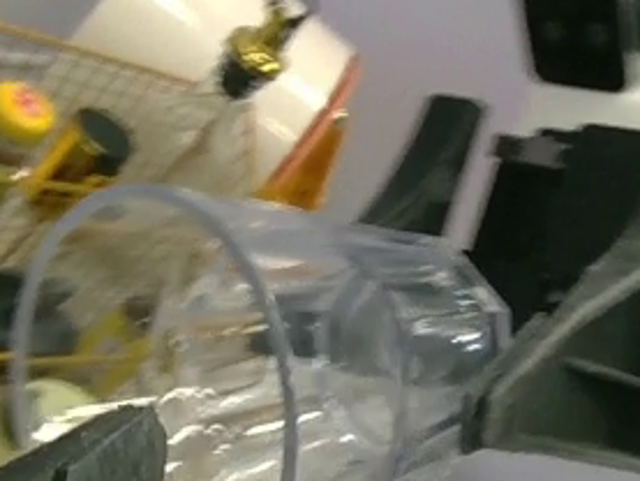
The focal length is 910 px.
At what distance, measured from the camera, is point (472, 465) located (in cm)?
94.3

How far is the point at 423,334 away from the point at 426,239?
1.29 inches

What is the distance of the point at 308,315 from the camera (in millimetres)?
168

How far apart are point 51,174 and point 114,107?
0.454 ft

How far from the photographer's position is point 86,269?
0.192 meters

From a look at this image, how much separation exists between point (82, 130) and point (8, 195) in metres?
0.055

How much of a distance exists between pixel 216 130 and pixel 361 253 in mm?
458

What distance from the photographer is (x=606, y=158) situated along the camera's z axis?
0.933 ft

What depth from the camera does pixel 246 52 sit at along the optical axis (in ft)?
1.754

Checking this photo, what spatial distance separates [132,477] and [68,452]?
0.018m

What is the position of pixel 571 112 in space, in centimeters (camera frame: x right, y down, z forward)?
(8.8, -4.5, 31.1)

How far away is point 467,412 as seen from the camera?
0.199m

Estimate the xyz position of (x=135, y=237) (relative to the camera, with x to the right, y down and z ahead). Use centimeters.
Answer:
(-3.5, 0.0, 18.5)

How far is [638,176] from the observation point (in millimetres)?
275

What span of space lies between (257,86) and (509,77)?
39.2 centimetres

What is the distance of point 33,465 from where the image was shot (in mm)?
116

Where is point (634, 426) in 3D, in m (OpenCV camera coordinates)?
(0.088, 0.052, 0.242)

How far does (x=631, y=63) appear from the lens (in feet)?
0.970
